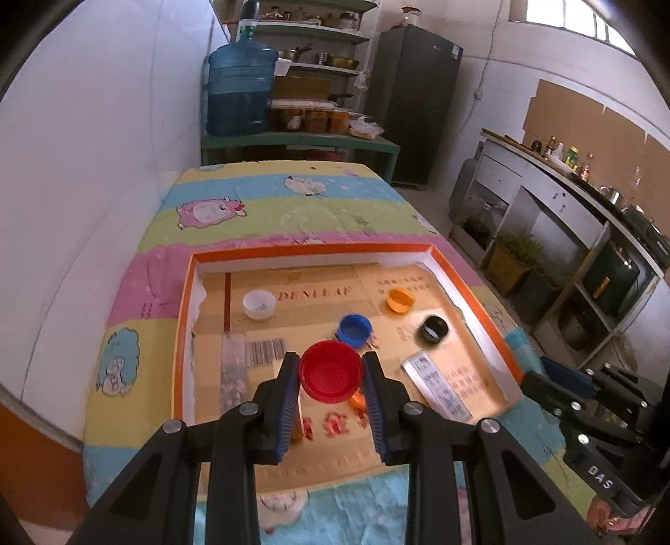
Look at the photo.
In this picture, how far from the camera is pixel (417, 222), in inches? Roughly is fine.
around 18 inches
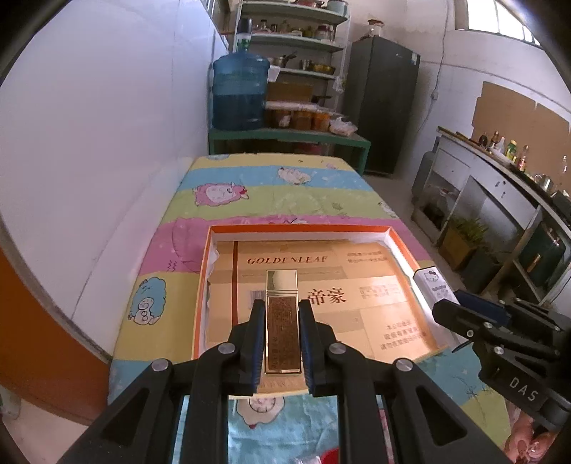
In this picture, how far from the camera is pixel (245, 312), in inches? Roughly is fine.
around 9 inches
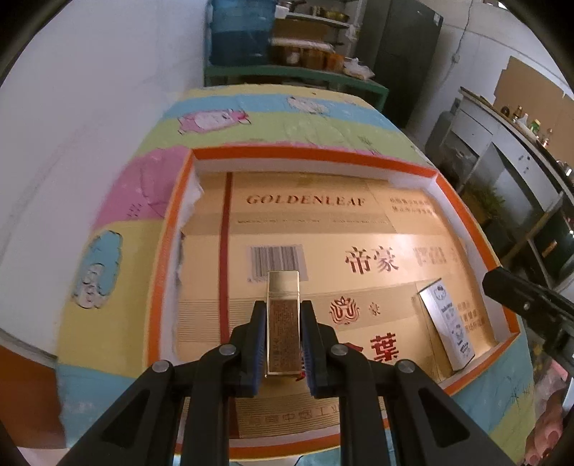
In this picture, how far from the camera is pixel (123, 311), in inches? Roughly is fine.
around 5 inches
